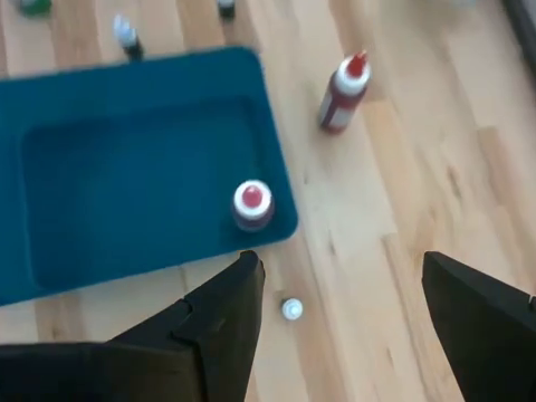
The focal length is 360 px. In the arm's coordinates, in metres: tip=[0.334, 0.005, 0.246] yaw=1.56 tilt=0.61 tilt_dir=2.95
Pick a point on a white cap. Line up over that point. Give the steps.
White cap: pixel (292, 308)
Where the gripper would land: (288, 284)
Offset right in the image ≈ 0.002 m
Offset up in the image ≈ -0.022 m
Image right, in the arm's axes = (cos(yaw), sin(yaw)) = (cos(1.56), sin(1.56)) = (0.011, 1.000)
Image up, in the arm's axes = (-sin(yaw), cos(yaw)) = (-1.000, 0.011)
Move = offset right * image right + offset up * image up = 0.002 * (0.011, 1.000) + (-0.022) * (-1.000, 0.011) = (0.022, 0.002) m
Goal = tip + move = (0.334, 0.005) + (0.022, 0.002) = (0.356, 0.007) m
Distance to move = sqrt(0.022^2 + 0.002^2) = 0.022 m
Lined up to begin with (within 0.02 m)? 0.022 >= 0.02, so no
